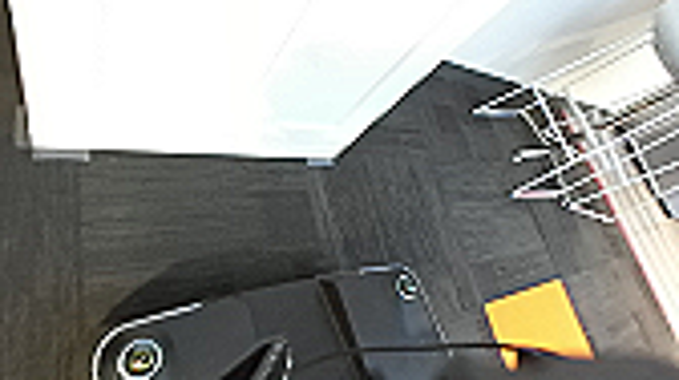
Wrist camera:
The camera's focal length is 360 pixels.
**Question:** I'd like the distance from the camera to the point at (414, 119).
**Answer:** Roughly 1593mm

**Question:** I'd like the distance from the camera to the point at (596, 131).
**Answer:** Roughly 1914mm

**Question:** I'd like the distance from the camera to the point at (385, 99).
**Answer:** Roughly 965mm

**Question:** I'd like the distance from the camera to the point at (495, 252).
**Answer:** Roughly 1511mm

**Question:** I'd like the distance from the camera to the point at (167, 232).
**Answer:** Roughly 847mm

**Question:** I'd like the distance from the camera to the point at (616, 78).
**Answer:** Roughly 2302mm

